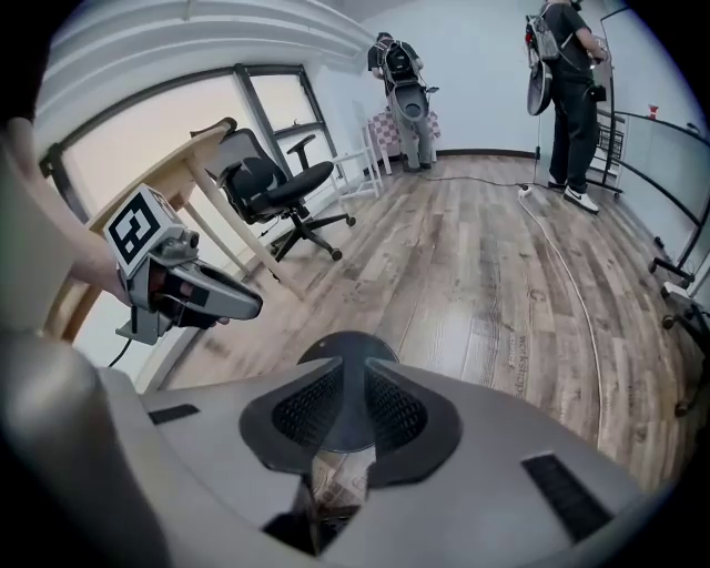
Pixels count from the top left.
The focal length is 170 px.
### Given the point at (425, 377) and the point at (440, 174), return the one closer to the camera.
The point at (425, 377).

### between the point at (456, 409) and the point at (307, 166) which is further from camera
The point at (307, 166).

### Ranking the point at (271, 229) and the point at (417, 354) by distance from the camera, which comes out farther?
The point at (271, 229).

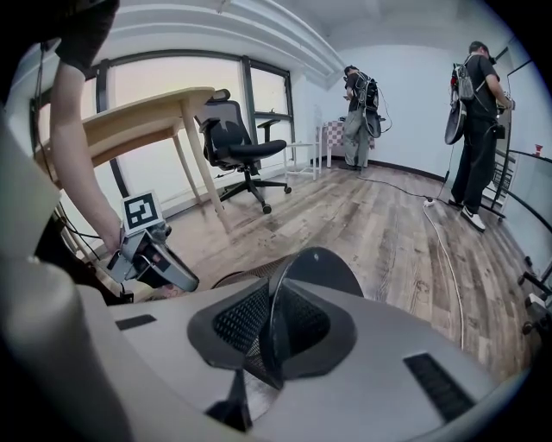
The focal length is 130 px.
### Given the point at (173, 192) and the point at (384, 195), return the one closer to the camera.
The point at (384, 195).

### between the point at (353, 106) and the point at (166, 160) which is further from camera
The point at (353, 106).

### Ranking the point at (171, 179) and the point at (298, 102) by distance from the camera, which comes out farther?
The point at (298, 102).

